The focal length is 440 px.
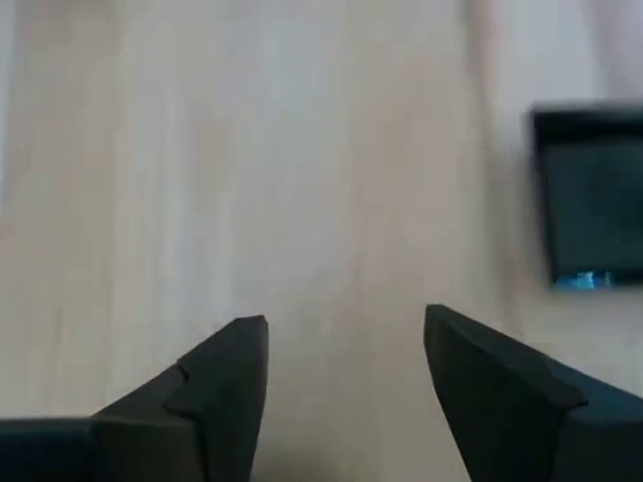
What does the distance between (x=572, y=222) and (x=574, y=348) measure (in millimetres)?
41

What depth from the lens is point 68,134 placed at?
166 millimetres

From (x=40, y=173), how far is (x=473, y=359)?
16.7cm

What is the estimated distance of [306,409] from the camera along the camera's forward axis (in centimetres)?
14.3

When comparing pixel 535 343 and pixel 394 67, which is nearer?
pixel 535 343

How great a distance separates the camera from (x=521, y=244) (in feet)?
0.502

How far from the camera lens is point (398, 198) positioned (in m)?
0.158

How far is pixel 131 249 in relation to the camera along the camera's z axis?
0.510 feet

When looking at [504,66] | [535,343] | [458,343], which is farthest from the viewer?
[504,66]

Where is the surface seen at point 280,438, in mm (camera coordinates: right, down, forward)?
(-13, 65, 141)

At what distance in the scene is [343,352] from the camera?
0.480ft

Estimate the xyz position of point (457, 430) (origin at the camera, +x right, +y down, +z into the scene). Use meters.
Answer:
(0.028, 0.039, 0.089)

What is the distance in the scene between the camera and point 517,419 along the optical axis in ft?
0.223

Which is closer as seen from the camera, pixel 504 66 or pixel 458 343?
pixel 458 343

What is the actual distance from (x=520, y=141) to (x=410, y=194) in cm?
4.5

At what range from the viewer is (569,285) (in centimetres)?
14.1

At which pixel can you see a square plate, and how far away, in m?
(627, 194), 0.147 m

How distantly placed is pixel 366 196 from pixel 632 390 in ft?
0.351
